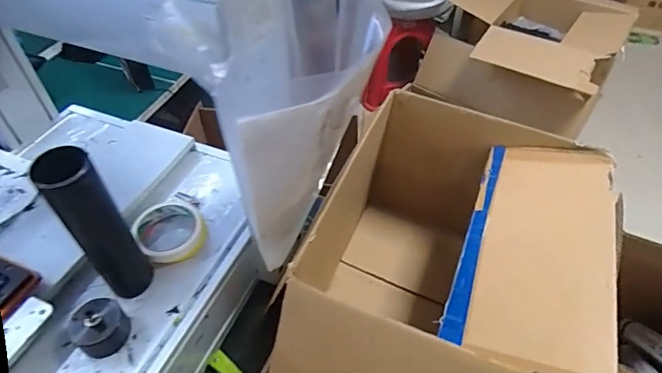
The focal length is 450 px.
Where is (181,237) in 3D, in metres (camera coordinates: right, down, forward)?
(-0.219, 0.075, 0.657)

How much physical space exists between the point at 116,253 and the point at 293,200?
8.47 inches

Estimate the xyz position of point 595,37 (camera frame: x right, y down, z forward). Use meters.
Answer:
(1.051, -0.593, 1.785)

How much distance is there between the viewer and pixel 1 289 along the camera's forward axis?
1.733 feet

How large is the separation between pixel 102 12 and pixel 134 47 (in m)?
0.04

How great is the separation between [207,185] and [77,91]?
94.8 cm

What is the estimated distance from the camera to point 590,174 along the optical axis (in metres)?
0.73

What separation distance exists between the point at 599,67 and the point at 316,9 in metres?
1.51

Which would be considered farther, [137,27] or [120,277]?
[120,277]

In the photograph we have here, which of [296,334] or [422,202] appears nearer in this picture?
[296,334]

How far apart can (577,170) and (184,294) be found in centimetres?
64.2

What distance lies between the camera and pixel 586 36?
5.944 ft

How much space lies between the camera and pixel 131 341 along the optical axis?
537mm

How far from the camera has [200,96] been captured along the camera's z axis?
1.33 meters

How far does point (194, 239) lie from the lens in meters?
0.61

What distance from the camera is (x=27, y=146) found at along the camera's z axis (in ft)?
2.59

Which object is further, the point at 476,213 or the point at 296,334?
the point at 476,213

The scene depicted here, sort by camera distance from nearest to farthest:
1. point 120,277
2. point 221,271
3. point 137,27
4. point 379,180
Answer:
point 137,27, point 120,277, point 221,271, point 379,180

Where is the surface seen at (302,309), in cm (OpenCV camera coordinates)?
(-3.6, 15.4, 56.0)

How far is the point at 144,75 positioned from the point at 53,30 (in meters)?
0.79

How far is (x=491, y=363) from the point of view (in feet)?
1.64

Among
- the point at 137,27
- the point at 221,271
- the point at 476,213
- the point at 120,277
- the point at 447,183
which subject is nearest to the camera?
the point at 137,27

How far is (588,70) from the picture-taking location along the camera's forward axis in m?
1.57
